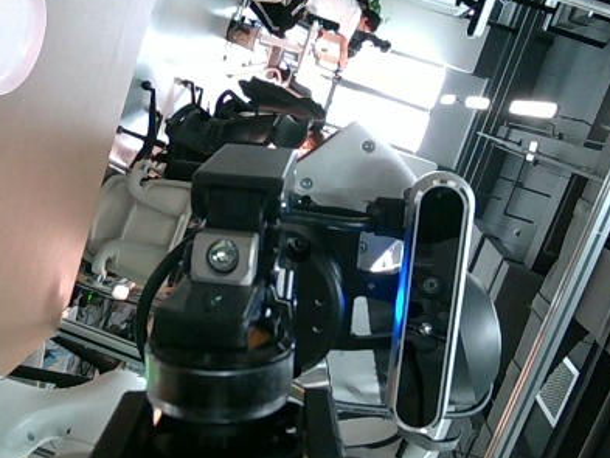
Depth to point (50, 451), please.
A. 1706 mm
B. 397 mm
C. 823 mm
C.
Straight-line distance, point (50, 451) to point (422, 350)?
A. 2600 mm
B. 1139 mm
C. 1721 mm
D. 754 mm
D.
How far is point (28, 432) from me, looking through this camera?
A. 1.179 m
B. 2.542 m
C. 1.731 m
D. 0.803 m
D.
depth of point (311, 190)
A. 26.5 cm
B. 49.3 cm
A.
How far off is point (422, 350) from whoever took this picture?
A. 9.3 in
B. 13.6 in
A.
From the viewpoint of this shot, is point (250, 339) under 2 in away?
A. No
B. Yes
A.
